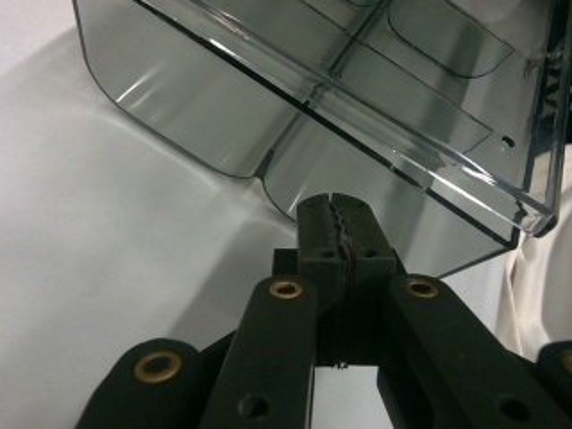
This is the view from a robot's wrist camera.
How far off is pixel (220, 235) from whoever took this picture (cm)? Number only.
12
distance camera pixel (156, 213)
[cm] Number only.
11
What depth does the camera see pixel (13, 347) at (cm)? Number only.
9
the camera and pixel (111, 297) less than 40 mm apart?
no
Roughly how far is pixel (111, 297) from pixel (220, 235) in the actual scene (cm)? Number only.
3
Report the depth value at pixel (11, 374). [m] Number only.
0.09
